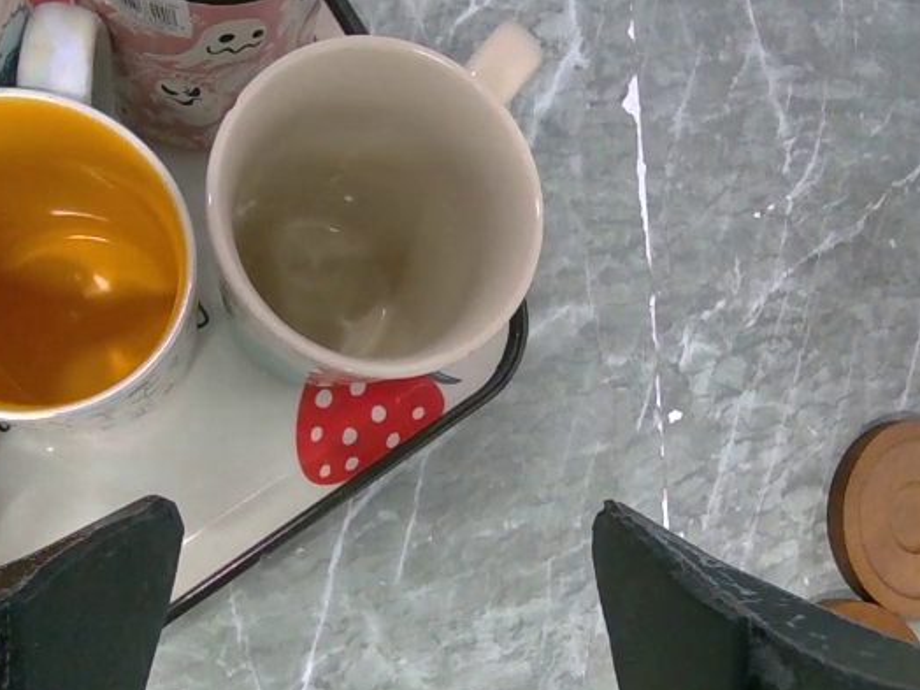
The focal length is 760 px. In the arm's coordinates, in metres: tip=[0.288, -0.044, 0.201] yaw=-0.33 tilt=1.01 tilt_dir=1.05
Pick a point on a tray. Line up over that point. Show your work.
Tray: at (215, 452)
Spot straight below the gripper: (279, 502)
Gap right in the image ~ -0.027 m
Gap up in the image ~ 0.021 m
Image right, in the arm's axes = (cos(yaw), sin(yaw)) = (cos(-0.33), sin(-0.33)) = (0.946, -0.324)
Image up, in the arm's axes = (-sin(yaw), cos(yaw)) = (0.324, 0.946)
Move = gap right * image right + gap up * image up = -0.027 * (0.946, -0.324) + 0.021 * (0.324, 0.946) = (-0.019, 0.029) m
Target = tip + move = (0.288, -0.044) + (-0.019, 0.029) = (0.269, -0.015) m
Length of the move = sqrt((-0.019)**2 + 0.029**2) = 0.035 m
Lined up already (within 0.02 m)? 0.035 >= 0.02, so no
